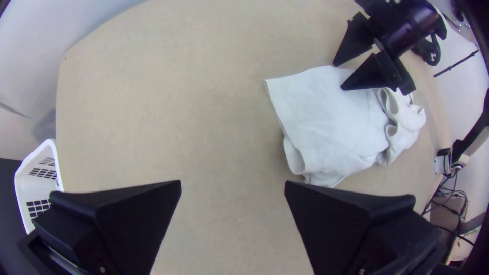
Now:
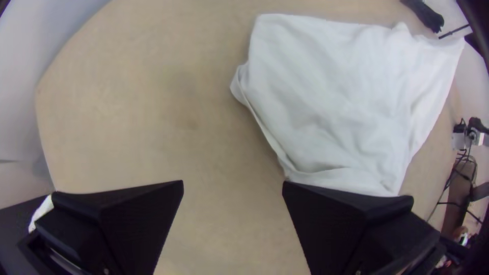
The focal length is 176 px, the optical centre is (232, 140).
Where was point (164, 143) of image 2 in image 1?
[150, 103]
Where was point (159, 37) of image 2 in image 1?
[166, 36]
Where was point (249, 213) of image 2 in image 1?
[196, 166]
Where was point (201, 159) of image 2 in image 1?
[171, 117]
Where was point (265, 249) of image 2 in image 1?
[205, 208]
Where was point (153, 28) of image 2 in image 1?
[163, 30]
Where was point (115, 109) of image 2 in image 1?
[124, 77]
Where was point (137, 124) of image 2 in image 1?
[136, 89]
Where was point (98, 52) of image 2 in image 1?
[122, 38]
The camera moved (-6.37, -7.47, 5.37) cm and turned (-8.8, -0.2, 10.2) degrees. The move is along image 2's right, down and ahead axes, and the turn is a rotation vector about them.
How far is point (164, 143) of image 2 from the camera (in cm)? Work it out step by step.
In image 1: (150, 103)
Lens distortion: too large to triangulate
Depth by eye ≈ 18.4 cm
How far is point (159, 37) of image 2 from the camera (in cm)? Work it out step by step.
In image 1: (166, 36)
Lens distortion: too large to triangulate
Depth by eye ≈ 18.1 cm
